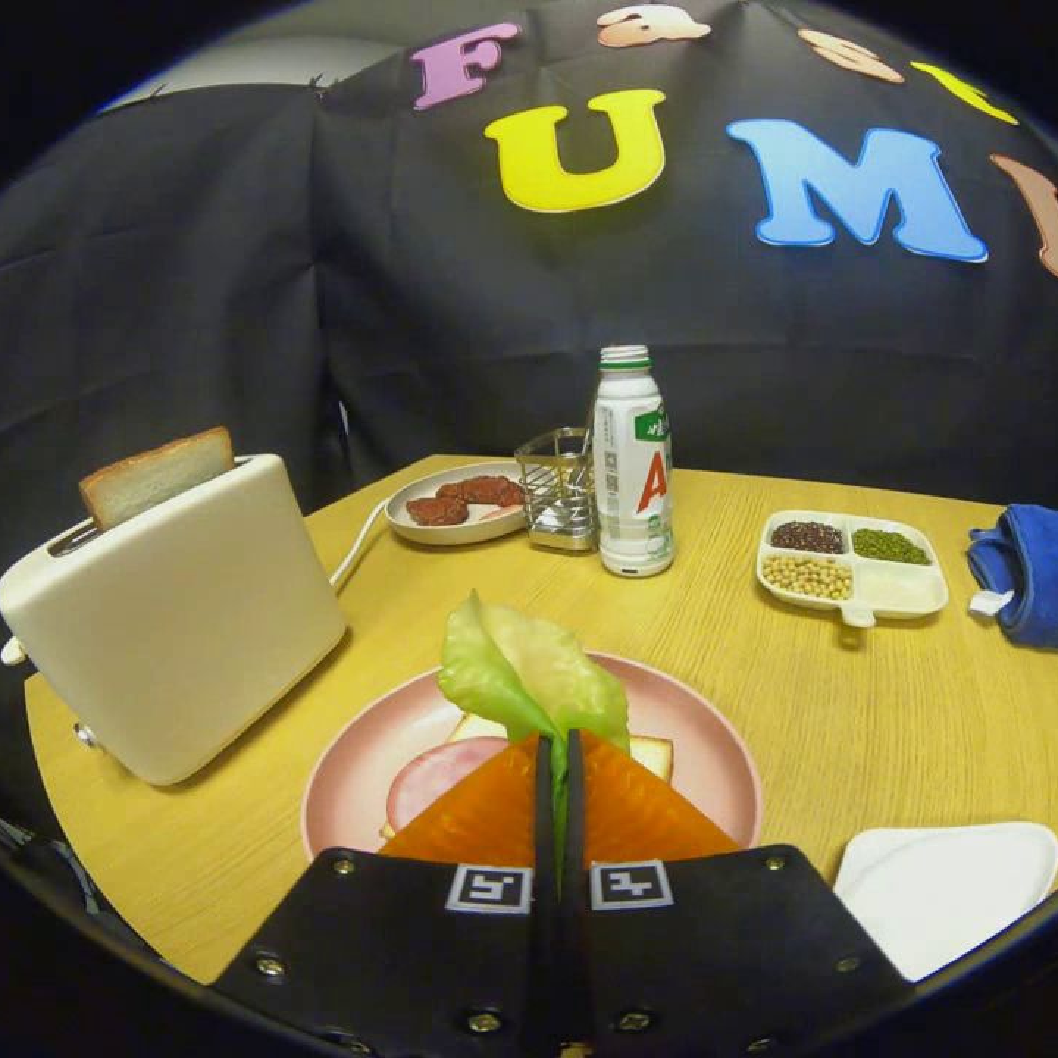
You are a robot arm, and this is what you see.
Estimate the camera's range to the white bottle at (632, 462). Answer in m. 0.340
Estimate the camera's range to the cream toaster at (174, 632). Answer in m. 0.195
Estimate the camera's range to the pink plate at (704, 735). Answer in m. 0.206
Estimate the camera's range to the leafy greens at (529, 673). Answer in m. 0.153
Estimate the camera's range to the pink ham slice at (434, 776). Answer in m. 0.196
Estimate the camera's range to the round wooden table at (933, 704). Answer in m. 0.211
